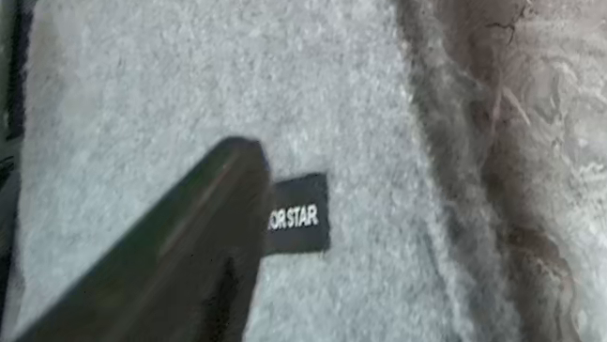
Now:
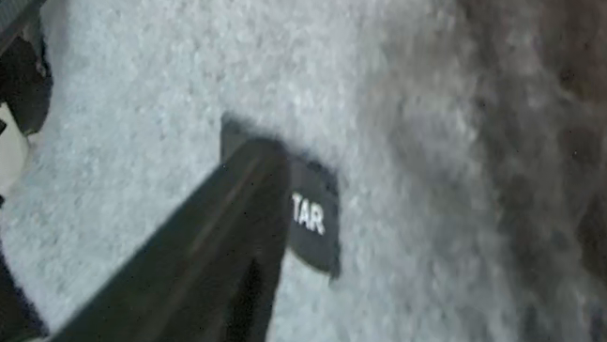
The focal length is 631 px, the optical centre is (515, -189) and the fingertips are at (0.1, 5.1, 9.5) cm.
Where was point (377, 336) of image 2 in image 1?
[358, 275]
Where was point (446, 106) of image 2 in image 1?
[394, 85]
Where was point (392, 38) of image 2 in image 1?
[361, 57]
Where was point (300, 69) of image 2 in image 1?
[297, 119]
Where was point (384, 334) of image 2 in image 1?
[362, 270]
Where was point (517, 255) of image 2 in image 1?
[442, 176]
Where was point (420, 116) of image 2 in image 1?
[380, 99]
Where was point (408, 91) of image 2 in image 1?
[372, 86]
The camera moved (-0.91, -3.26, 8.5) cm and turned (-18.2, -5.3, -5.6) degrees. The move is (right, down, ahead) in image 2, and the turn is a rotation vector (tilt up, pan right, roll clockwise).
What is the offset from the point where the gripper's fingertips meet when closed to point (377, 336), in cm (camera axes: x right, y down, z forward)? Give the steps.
Match in image 1: (358, 275)
Lens distortion: small
Without the rotation = (358, 275) rotated by (18.2, 5.3, 5.6) degrees = (409, 1)
Disparity in y = 1 - 336 = -335 px
Pixels from centre = 1 - (-189) = 190 px
Depth = (focal length * move down - pixels from centre * move ahead) / disparity = (631 * (-3.26) - 190 * 8.5) / (-335) = (-2057.06 - 1615) / (-335) = -3672.06 / (-335) = 11.0 cm
Right of the camera ≈ -2.4 cm
Down from the camera ≈ 8.6 cm
Offset = (right, down, depth) - fingertips = (-2.4, 8.6, 11.0) - (0.1, 5.1, 9.5) = (-2.5, 3.5, 1.5) cm
Between the fingers? no
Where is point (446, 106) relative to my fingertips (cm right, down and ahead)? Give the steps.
Match in image 1: (394, 85)
Lens distortion: small
Without the rotation = (394, 85) rotated by (18.2, 5.3, 5.6) degrees = (446, -142)
Disparity in y = -142 - 106 = -248 px
Pixels from centre = -142 - (-189) = 47 px
Depth = (focal length * move down - pixels from centre * move ahead) / disparity = (631 * (-3.26) - 47 * 8.5) / (-248) = (-2057.06 - 399.5) / (-248) = -2456.56 / (-248) = 9.9 cm
Right of the camera ≈ -1.1 cm
Down from the camera ≈ 4.3 cm
Offset = (right, down, depth) - fingertips = (-1.1, 4.3, 9.9) - (0.1, 5.1, 9.5) = (-1.2, -0.8, 0.4) cm
Between the fingers? maybe
